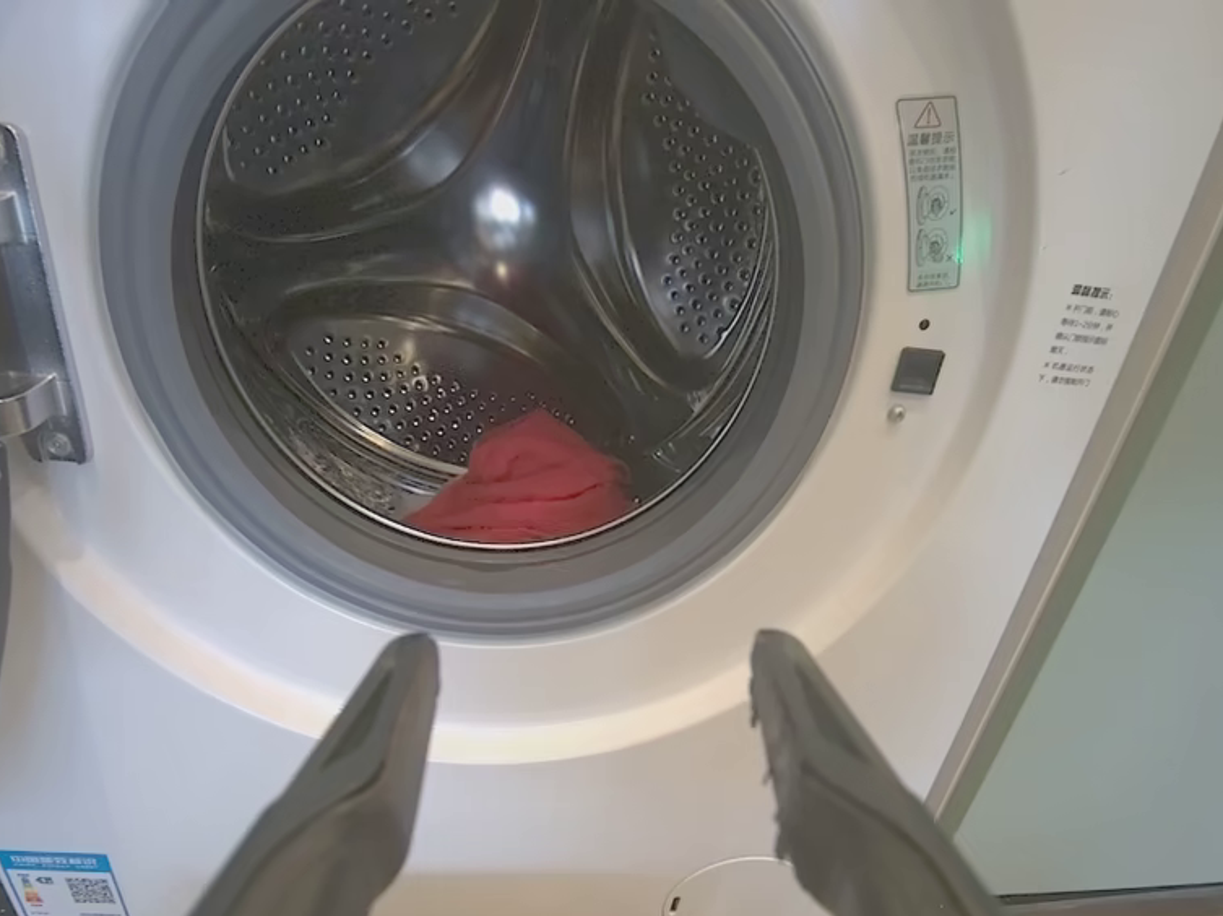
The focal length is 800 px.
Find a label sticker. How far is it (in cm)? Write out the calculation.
Pixel: (928, 124)
Endpoints: (926, 98), (939, 290)
Apparent size = √((939 − 926)² + (290 − 98)²) = 192 px
Physical size ≈ 8.0 cm
Depth = focal length × physical size / apparent size = 800 × 8.0 / 192 = 33.3 cm
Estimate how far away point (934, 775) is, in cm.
52.3
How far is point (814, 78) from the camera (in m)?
0.31
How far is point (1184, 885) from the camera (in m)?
0.65
